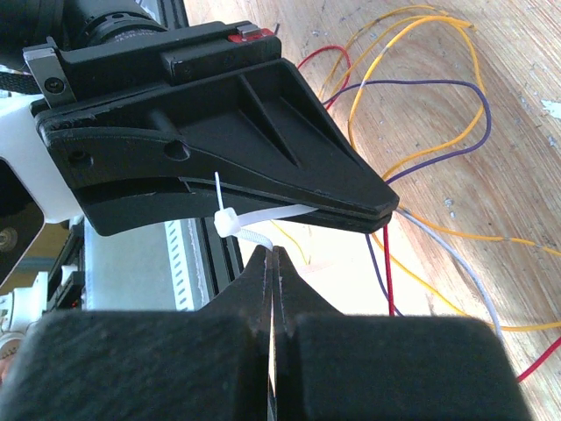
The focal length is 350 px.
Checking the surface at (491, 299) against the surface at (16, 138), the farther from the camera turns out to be the surface at (491, 299).
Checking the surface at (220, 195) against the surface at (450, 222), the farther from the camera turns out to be the surface at (450, 222).
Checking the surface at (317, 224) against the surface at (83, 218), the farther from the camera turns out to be the surface at (83, 218).
